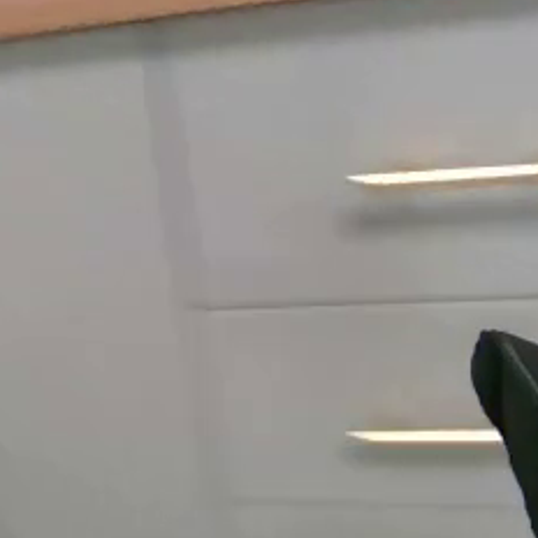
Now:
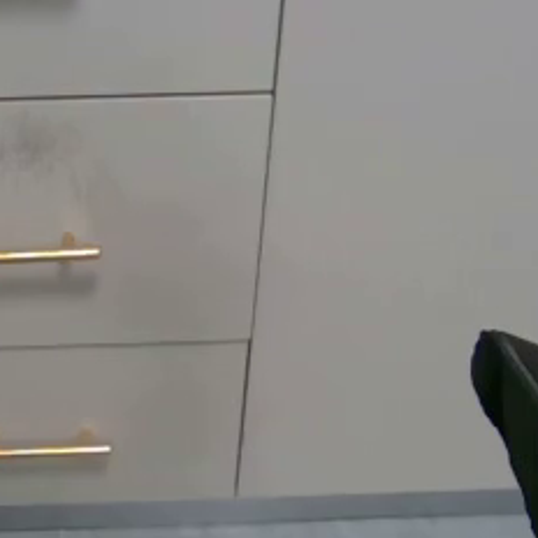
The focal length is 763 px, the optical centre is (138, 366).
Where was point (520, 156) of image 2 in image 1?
out of view
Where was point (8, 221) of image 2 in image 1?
[454, 404]
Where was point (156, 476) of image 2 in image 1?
out of view
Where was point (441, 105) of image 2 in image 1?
out of view
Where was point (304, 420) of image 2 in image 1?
out of view
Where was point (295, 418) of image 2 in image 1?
out of view
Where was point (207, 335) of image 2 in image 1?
out of view
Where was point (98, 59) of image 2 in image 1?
out of view
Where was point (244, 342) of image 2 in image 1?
out of view
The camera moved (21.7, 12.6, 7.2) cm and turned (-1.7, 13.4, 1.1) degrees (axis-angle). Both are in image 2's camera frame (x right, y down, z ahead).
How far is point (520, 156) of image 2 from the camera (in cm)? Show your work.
In image 1: out of view, so can't triangulate
Estimated depth ≈ 59.9 cm
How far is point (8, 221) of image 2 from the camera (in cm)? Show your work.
In image 1: (454, 404)
Lens distortion: small
Without the rotation = (454, 404) rotated by (1.7, -13.4, -1.1) degrees = (260, 375)
Parallax in x = 260 - 8 = 252 px
Pixels from centre = 260 - 138 = 122 px
Depth = (focal length · move right - pixels from centre · move ahead) / parallax = (763 · 21.7 - 122 · 7.2) / 252 = (16557.1 - 878.4) / 252 = 15678.7 / 252 = 62.2 cm
